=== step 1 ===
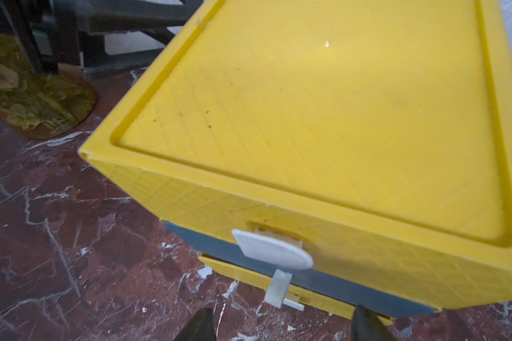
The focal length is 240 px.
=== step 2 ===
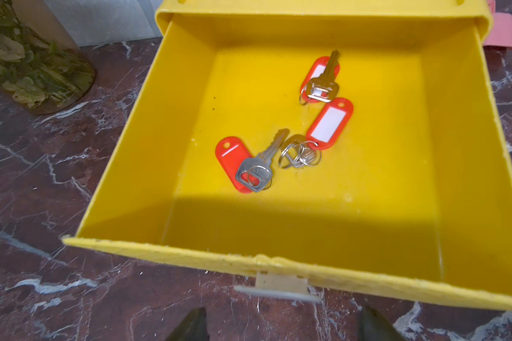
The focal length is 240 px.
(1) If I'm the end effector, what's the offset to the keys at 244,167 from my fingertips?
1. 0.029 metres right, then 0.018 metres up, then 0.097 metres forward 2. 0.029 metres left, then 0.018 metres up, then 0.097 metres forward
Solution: 2. 0.029 metres left, then 0.018 metres up, then 0.097 metres forward
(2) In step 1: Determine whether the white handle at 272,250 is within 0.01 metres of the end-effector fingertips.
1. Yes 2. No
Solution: 2. No
